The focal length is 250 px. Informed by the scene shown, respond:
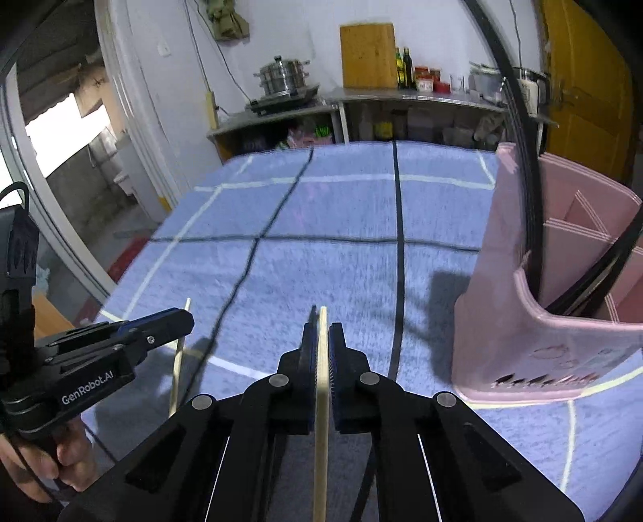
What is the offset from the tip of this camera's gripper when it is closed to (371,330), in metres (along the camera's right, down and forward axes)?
(0.040, 0.011, 0.061)

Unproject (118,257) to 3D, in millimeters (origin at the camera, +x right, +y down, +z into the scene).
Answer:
(-1841, -118, 1713)

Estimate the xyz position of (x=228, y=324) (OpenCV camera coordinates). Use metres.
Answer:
(-0.086, 0.051, 0.220)

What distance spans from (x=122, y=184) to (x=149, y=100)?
1510 millimetres

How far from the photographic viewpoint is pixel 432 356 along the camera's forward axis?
6.47 inches

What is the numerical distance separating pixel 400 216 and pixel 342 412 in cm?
25.0

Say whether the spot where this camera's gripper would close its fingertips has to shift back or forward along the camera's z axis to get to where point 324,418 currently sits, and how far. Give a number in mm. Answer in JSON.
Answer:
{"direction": "back", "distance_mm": 29}

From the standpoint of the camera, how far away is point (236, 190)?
408mm

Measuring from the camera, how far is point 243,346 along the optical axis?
20.2 centimetres

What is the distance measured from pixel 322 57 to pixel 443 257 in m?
1.51

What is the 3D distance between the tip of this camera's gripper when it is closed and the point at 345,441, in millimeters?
80

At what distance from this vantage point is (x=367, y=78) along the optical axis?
106.9cm

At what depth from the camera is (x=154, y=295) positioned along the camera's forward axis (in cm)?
26.5

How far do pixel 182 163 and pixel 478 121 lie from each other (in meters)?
1.64

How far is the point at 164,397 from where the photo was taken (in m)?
0.17

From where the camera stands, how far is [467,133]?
3.485 ft

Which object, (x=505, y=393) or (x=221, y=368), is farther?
(x=221, y=368)

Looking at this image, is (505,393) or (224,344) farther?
(224,344)

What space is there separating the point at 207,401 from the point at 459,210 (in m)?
0.32

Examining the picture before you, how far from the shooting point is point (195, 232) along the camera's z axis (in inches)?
13.51

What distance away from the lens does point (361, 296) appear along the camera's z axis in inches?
8.43

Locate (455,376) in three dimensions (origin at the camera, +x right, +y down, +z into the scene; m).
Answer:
(0.098, 0.076, 0.147)

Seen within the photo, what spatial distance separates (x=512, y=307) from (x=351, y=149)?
43.5cm

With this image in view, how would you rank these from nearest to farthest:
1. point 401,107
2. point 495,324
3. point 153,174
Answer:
point 495,324 → point 153,174 → point 401,107

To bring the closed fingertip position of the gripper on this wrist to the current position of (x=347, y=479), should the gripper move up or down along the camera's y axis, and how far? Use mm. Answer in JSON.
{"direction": "down", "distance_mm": 99}

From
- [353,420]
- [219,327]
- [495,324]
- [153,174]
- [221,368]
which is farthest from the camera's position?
[153,174]

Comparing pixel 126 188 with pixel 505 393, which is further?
pixel 126 188
